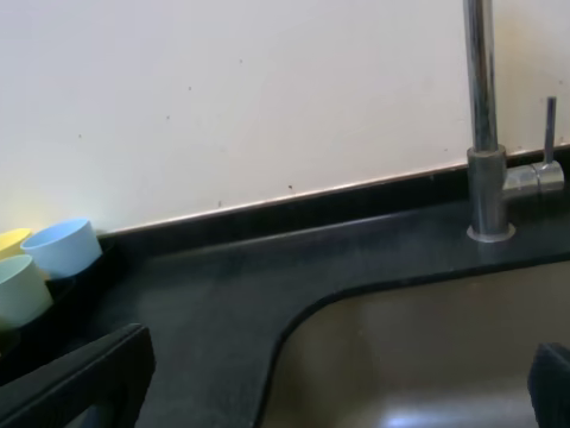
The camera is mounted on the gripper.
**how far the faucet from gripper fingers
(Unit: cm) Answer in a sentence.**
The distance separating the faucet from the fingertips is 32.3 cm.

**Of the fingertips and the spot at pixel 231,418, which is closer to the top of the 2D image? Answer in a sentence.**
The fingertips are closer to the top edge than the spot at pixel 231,418.

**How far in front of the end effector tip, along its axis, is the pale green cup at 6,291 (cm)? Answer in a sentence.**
Along the tool axis, the pale green cup at 6,291 sits beyond the tool tip by 22.8 cm.

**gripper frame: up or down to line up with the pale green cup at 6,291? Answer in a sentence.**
For pointing at the pale green cup at 6,291, the required vertical shift in gripper coordinates is down.

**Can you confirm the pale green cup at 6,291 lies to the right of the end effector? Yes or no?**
No

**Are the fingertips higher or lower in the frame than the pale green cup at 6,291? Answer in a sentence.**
In the frame, the fingertips appear lower than the pale green cup at 6,291.

